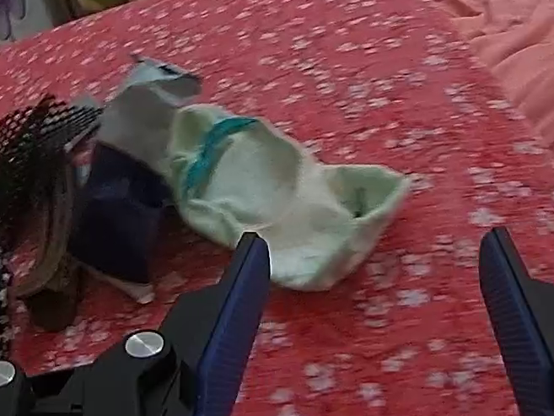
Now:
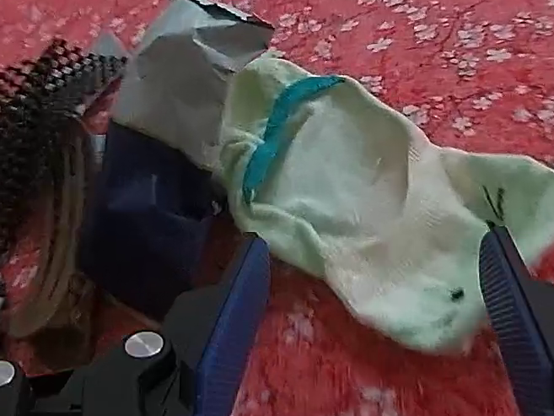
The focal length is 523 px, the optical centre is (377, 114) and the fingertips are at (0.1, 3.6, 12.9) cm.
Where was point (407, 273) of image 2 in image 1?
[293, 246]
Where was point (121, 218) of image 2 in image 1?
[102, 206]
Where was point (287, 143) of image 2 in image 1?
[216, 161]
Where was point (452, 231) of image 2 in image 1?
[325, 218]
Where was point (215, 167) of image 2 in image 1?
[166, 173]
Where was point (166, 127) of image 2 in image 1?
[134, 146]
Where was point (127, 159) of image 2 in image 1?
[107, 169]
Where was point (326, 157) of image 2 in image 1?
[243, 171]
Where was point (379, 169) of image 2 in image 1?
[280, 179]
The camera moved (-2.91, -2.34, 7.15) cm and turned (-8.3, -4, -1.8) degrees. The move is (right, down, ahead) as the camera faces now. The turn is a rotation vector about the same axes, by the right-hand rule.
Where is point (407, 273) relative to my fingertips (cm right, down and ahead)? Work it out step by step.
Match in image 1: (293, 246)
Lens distortion: small
With the camera's turn undone = (293, 246) rotated by (8.3, 4, 1.8) degrees = (329, 165)
Disparity in y = 165 - 273 = -108 px
Pixels from centre = 165 - 114 = 51 px
Depth = (focal length * move down - pixels from centre * move ahead) / disparity = (523 * (-2.34) - 51 * 7.15) / (-108) = (-1223.82 - 364.65) / (-108) = -1588.47 / (-108) = 14.7 cm
Right of the camera: about 0.9 cm
Down from the camera: about 4.6 cm
Offset = (right, down, depth) - fingertips = (0.9, 4.6, 14.7) - (0.1, 3.6, 12.9) = (0.8, 1.0, 1.8) cm
Would closing now pinch that exact spot? maybe
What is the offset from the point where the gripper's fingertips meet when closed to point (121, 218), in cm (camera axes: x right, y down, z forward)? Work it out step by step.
Match in image 1: (102, 206)
Lens distortion: noticeable, but triangulation still works here
With the camera's turn undone = (102, 206) rotated by (8.3, 4, 1.8) degrees = (149, 120)
Disparity in y = 120 - 218 = -98 px
Pixels from centre = 120 - 114 = 6 px
Depth = (focal length * move down - pixels from centre * move ahead) / disparity = (523 * (-2.34) - 6 * 7.15) / (-98) = (-1223.82 - 42.9) / (-98) = -1266.72 / (-98) = 12.9 cm
Right of the camera: about -7.0 cm
Down from the camera: about 2.8 cm
Offset = (right, down, depth) - fingertips = (-7.0, 2.8, 12.9) - (0.1, 3.6, 12.9) = (-7.1, -0.8, 0.0) cm
Would closing now pinch that exact spot? no
